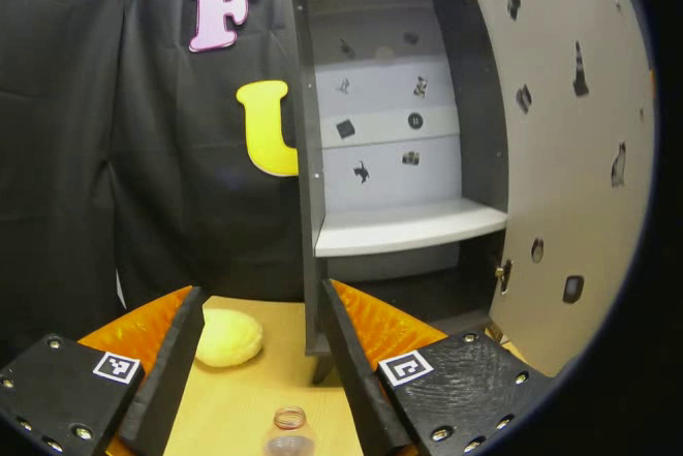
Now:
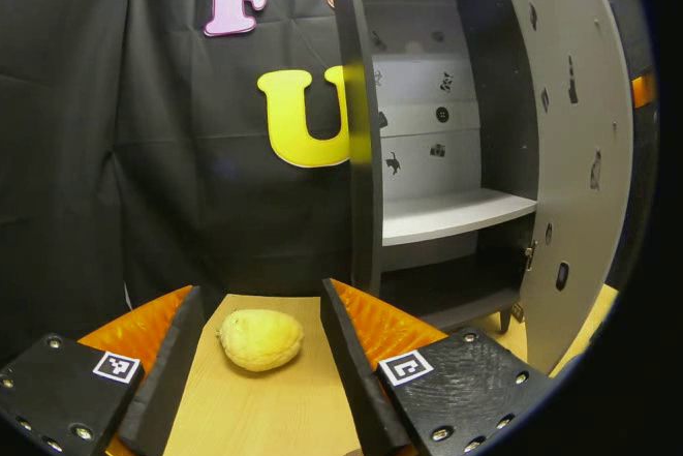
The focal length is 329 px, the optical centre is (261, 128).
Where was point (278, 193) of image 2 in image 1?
[257, 200]
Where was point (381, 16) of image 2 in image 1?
[352, 21]
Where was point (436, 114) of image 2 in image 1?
[409, 120]
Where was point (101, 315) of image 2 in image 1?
[98, 316]
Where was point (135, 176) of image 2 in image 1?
[128, 183]
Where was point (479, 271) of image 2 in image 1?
[454, 288]
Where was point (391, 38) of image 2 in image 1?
[360, 44]
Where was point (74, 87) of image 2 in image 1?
[71, 102]
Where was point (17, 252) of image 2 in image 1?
[16, 250]
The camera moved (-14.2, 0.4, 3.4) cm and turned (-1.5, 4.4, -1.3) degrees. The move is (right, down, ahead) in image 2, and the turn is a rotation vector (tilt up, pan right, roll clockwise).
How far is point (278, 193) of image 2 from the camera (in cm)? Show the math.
In image 1: (257, 200)
Lens distortion: too large to triangulate
Estimated depth ≈ 91.0 cm
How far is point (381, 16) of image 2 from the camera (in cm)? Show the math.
In image 1: (352, 21)
Lens distortion: too large to triangulate
Estimated depth ≈ 71.4 cm
